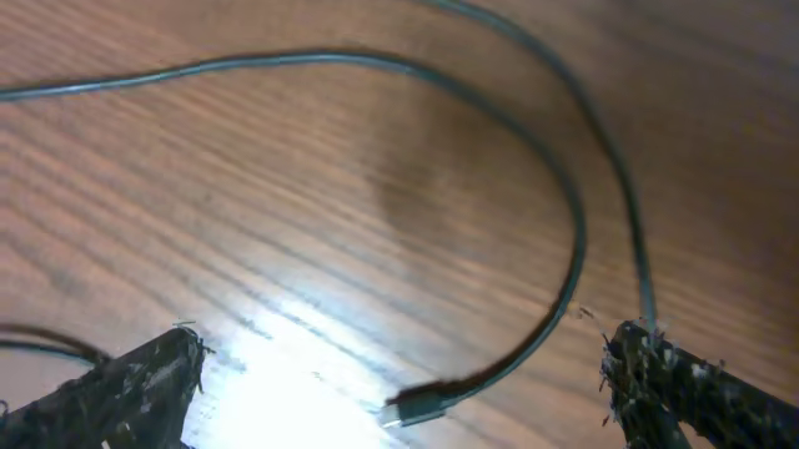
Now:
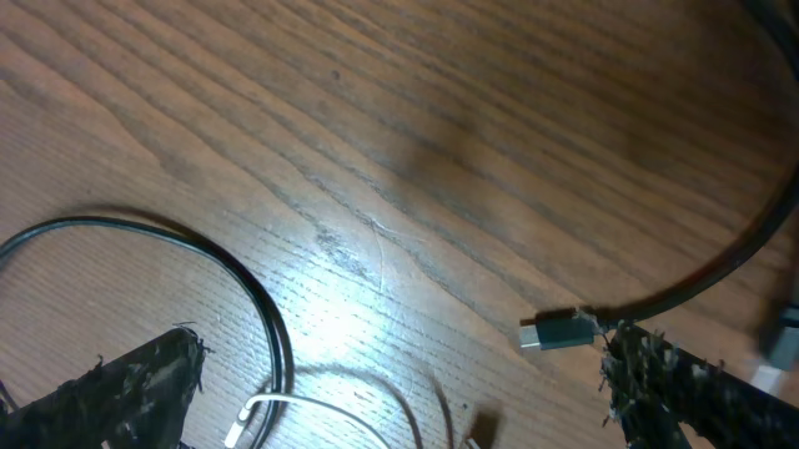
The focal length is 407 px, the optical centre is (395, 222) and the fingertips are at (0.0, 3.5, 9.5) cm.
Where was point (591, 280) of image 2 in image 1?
[439, 357]
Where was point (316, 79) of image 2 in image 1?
[189, 200]
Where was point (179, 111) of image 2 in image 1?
[68, 234]
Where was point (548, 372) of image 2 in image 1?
[416, 446]
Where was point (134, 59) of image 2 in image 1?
[24, 188]
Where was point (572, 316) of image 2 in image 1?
[426, 393]
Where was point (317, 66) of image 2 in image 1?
[189, 190]
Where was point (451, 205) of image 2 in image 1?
[312, 300]
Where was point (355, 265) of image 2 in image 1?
[236, 362]
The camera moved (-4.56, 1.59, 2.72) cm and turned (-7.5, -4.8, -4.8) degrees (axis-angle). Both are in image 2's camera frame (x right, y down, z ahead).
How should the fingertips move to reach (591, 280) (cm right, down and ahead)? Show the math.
Match in image 1: (439, 357)
Lens distortion: small
With the camera's turn undone = (439, 357) rotated by (7.5, 4.8, 4.8) degrees = (463, 306)
Disparity in x = 463 - 591 = -128 px
Pixels from centre = 463 - 395 = 68 px
Depth = (focal length * move right - pixels from centre * move ahead) / disparity = (407 * (-4.56) - 68 * 2.72) / (-128) = (-1855.92 - 184.96) / (-128) = -2040.88 / (-128) = 15.9 cm
Right of the camera = (x - centre x) * depth / focal length = (591 - 395) * 15.9 / 407 = 7.7 cm
Down from the camera = (y - centre y) * depth / focal length = (280 - 222) * 15.9 / 407 = 2.3 cm
From the fingertips = (right, down, depth) - fingertips = (7.7, 2.3, 15.9) - (0.0, 3.5, 9.5) = (7.7, -1.2, 6.4) cm
Would closing now pinch that exact spot? no
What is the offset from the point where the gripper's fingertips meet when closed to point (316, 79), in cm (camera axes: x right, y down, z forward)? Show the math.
Match in image 1: (189, 200)
Lens distortion: small
With the camera's turn undone = (189, 200) rotated by (7.5, 4.8, 4.8) degrees = (232, 132)
Disparity in x = 232 - 316 = -84 px
Pixels from centre = 232 - 395 = -163 px
Depth = (focal length * move right - pixels from centre * move ahead) / disparity = (407 * (-4.56) - (-163) * 2.72) / (-84) = (-1855.92 - (-443.36)) / (-84) = -1412.56 / (-84) = 16.8 cm
Right of the camera = (x - centre x) * depth / focal length = (316 - 395) * 16.8 / 407 = -3.3 cm
Down from the camera = (y - centre y) * depth / focal length = (79 - 222) * 16.8 / 407 = -5.9 cm
From the fingertips = (right, down, depth) - fingertips = (-3.3, -5.9, 16.8) - (0.0, 3.5, 9.5) = (-3.3, -9.4, 7.3) cm
Would closing now pinch that exact spot? no
